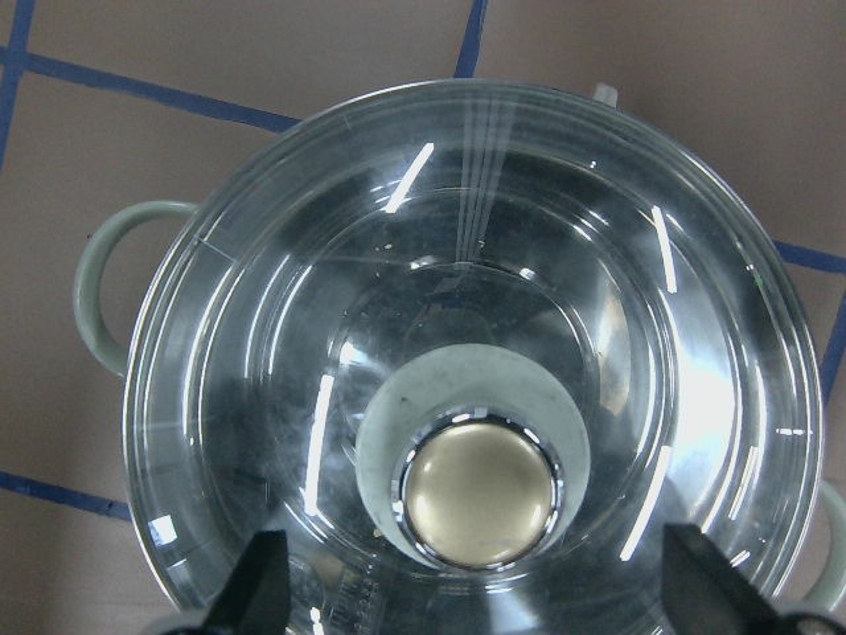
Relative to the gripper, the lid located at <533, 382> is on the right.
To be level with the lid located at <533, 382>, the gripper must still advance 2.3 centimeters.
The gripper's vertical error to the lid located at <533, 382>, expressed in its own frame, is 3.6 centimeters up.
